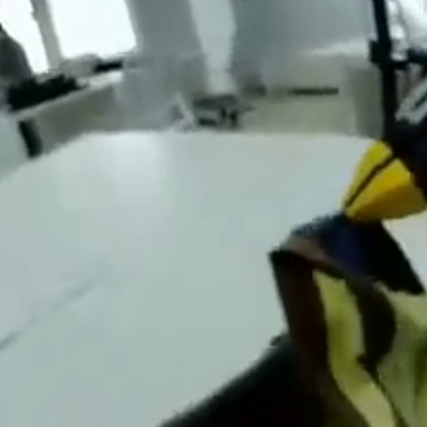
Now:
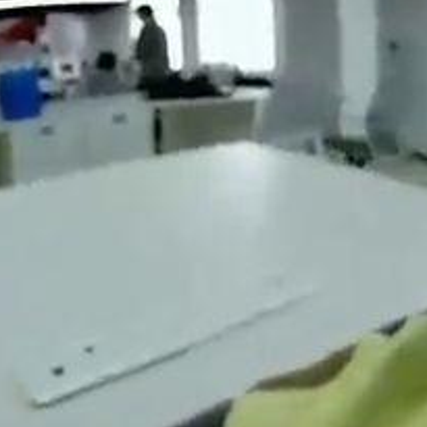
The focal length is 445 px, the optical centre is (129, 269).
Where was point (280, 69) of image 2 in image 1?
[140, 45]
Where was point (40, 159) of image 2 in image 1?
out of view
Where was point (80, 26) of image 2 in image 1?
out of view
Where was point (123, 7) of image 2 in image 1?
out of view
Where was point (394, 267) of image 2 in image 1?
[202, 217]
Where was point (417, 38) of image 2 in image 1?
out of view
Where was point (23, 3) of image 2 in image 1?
out of view
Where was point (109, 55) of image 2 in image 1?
out of view
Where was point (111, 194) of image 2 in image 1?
out of view
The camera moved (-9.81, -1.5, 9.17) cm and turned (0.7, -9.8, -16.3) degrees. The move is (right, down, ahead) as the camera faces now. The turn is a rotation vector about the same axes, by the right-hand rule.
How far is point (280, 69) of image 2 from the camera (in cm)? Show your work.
In image 1: (140, 45)
Lens distortion: too large to triangulate
Depth by eye ~ 411.5 cm
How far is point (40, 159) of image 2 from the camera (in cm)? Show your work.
In image 1: out of view, so can't triangulate
Depth by eye ~ 211.1 cm
